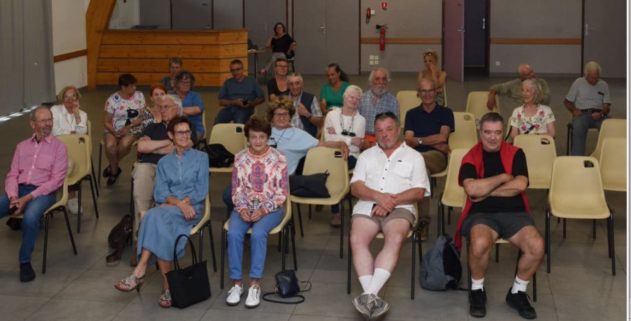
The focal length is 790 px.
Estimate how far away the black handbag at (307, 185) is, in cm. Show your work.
Edge pixels: (289, 186), (326, 185)
Actual size ~ 26.7 cm
Size in pixels = sqrt((326 - 289)**2 + (186 - 185)**2) = 37 px
Distance = focal length * actual size / size in pixels = 790 * 26.7 / 37 = 570.1 cm
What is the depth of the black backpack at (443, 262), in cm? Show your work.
Edge pixels: (442, 234), (442, 291)
Actual size ~ 35.8 cm
Size in pixels = 291 - 234 = 57 px
Distance = focal length * actual size / size in pixels = 790 * 35.8 / 57 = 496.2 cm
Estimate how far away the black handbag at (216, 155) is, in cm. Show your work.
Edge pixels: (202, 148), (233, 162)
Actual size ~ 28.0 cm
Size in pixels = sqrt((233 - 202)**2 + (162 - 148)**2) = 34 px
Distance = focal length * actual size / size in pixels = 790 * 28.0 / 34 = 650.6 cm
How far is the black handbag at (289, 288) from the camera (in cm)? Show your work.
Edge pixels: (262, 297), (305, 297)
Actual size ~ 27.0 cm
Size in pixels = 305 - 262 = 43 px
Distance = focal length * actual size / size in pixels = 790 * 27.0 / 43 = 496.0 cm
